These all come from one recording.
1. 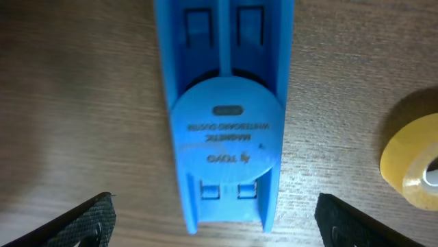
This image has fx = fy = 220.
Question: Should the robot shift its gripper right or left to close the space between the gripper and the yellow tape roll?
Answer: right

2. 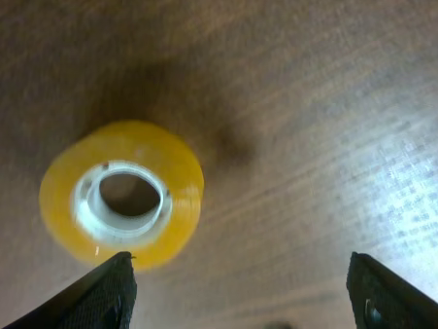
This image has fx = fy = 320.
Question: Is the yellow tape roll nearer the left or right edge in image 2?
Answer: left

